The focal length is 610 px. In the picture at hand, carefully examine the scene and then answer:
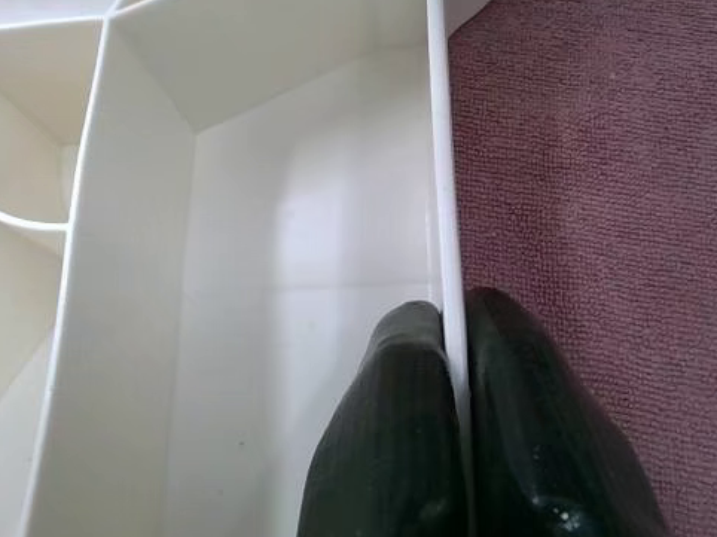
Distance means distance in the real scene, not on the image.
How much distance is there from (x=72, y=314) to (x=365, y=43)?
0.320 feet

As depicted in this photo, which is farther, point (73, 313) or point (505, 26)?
point (505, 26)

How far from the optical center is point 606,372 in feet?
0.374

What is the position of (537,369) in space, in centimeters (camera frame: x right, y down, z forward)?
(2.0, 1.1, 6.6)

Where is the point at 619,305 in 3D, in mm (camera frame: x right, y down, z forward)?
(52, 7, 118)

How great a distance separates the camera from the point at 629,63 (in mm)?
136

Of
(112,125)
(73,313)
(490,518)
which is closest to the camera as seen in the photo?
(490,518)

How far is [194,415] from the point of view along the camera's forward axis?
0.130m

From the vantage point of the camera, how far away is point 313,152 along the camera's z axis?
15.4cm

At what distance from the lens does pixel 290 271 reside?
5.55 inches

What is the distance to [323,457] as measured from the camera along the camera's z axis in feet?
0.225

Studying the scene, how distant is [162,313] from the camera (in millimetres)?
135

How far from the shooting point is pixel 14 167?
0.493 ft

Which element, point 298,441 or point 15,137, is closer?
point 298,441

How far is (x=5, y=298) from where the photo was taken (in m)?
0.144

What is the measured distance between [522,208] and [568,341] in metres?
0.030

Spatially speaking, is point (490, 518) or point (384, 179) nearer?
point (490, 518)

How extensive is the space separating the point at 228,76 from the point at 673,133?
104 mm

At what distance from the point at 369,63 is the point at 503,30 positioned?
0.117 feet

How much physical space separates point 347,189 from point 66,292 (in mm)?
66

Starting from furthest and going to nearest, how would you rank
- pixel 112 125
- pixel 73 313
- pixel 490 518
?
1. pixel 112 125
2. pixel 73 313
3. pixel 490 518

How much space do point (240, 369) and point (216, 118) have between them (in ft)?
0.220

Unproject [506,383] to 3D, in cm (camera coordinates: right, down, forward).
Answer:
(1.6, 1.2, 6.5)
